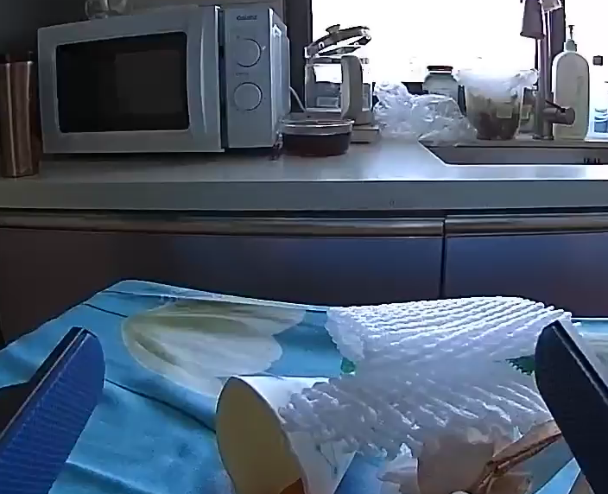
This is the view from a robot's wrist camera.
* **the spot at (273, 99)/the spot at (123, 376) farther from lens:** the spot at (273, 99)
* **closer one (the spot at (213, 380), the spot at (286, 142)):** the spot at (213, 380)
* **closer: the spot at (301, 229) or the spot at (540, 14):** the spot at (301, 229)
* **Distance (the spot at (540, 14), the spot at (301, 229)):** 63.1 cm
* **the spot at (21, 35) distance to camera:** 88.4 cm
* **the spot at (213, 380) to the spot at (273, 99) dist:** 59.5 cm
